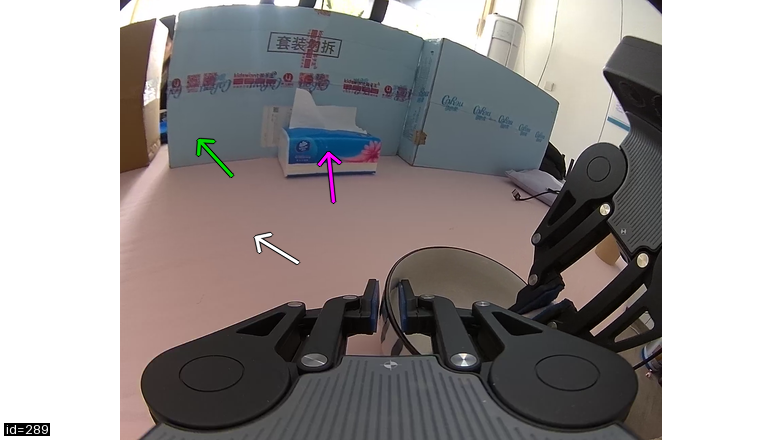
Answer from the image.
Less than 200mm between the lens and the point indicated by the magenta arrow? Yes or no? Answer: No
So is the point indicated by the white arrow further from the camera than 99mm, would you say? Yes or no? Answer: Yes
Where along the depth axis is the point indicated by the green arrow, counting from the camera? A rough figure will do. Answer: 324mm
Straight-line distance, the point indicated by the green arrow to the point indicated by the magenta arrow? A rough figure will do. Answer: 240mm
